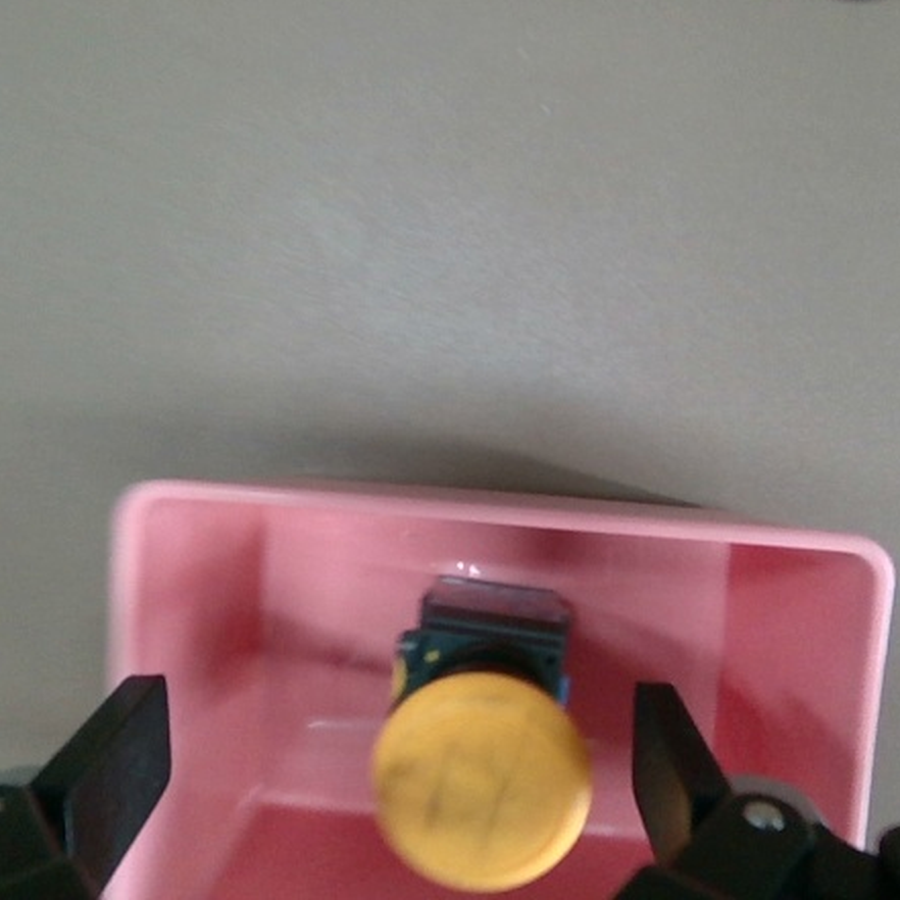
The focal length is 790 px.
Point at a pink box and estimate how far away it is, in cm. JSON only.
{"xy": [272, 594], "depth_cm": 21.7}
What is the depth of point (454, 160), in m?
0.21
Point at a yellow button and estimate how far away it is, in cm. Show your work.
Pixel: (480, 758)
Endpoints: (377, 796), (589, 767)
Apparent span = √((589 − 377)² + (796 − 767)²) = 214 px
Physical span ≈ 3.7 cm
Depth = focal length × physical span ÷ apparent span = 790 × 3.7 ÷ 214 = 13.7 cm
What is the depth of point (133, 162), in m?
0.21
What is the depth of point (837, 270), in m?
0.21
